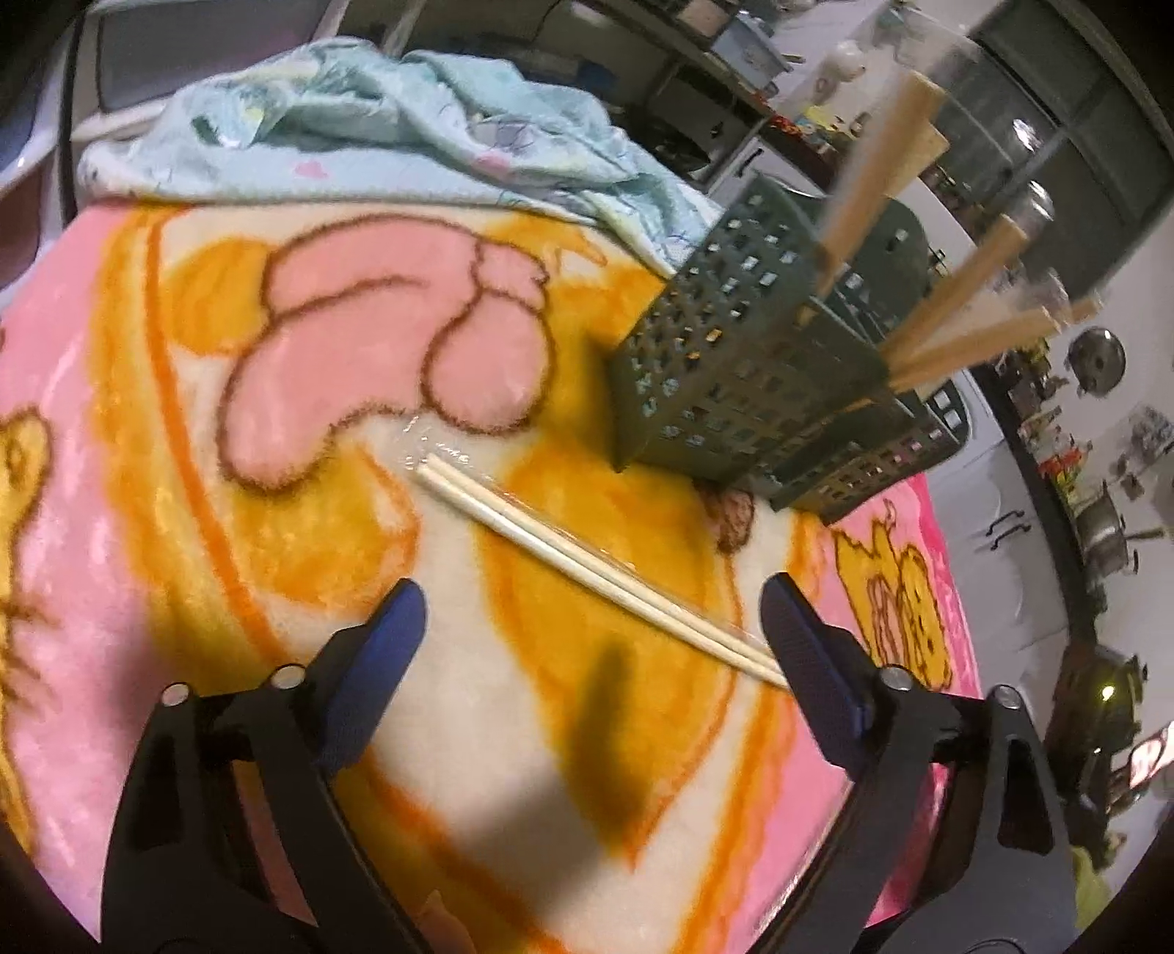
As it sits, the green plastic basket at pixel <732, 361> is 11.4 centimetres tall.
